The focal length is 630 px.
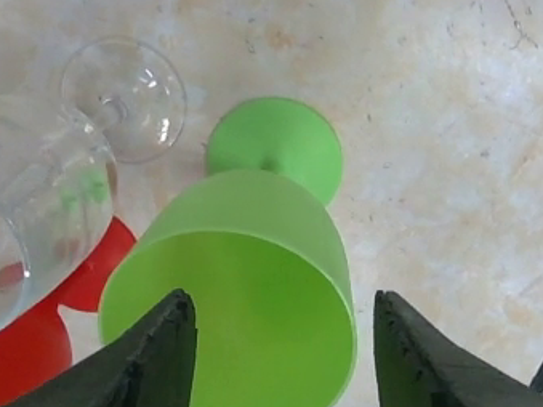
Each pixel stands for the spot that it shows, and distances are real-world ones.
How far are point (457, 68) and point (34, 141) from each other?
212 millimetres

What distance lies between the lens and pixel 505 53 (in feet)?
1.02

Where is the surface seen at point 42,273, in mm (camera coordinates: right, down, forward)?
(-68, 21, 187)

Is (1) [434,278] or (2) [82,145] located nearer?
(2) [82,145]

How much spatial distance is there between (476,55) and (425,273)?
12.7 centimetres

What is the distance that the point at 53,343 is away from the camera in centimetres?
28.3

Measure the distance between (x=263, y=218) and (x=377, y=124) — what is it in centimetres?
15.5

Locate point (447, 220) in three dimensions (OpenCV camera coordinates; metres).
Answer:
(0.099, 0.010, 0.351)

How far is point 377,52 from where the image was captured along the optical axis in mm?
319

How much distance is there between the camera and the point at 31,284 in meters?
0.18

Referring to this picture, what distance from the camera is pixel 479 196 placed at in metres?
0.34

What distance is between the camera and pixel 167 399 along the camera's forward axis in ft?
0.36

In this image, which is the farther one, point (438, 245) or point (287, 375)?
point (438, 245)

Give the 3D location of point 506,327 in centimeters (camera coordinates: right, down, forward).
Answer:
(14.3, 7.5, 37.4)

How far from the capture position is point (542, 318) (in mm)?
369

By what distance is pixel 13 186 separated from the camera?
17.9cm

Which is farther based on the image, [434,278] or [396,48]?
[434,278]

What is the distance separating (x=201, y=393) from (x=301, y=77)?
0.573 ft

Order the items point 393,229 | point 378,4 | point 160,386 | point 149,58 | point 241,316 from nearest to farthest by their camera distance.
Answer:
point 160,386 → point 241,316 → point 378,4 → point 149,58 → point 393,229

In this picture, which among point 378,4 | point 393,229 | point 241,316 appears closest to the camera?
point 241,316

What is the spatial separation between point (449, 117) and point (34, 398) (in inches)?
11.09

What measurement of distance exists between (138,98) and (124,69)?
1.7 centimetres

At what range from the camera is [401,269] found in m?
0.37
